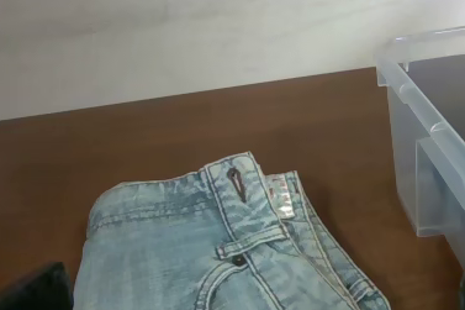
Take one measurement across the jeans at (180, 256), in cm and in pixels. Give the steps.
Physical size ≈ 19.1 cm
Endpoints: (82, 257), (346, 256)
Apparent size = √((346 - 82)² + (257 - 256)²) = 264 px
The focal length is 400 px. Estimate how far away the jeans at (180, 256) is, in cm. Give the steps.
Distance = focal length × physical size / apparent size = 400 × 19.1 / 264 = 28.9 cm
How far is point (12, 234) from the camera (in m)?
0.401
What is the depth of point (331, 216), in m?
0.351
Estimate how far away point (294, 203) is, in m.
0.319
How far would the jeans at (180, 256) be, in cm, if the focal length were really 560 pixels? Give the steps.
Distance = focal length × physical size / apparent size = 560 × 19.1 / 264 = 40.5 cm
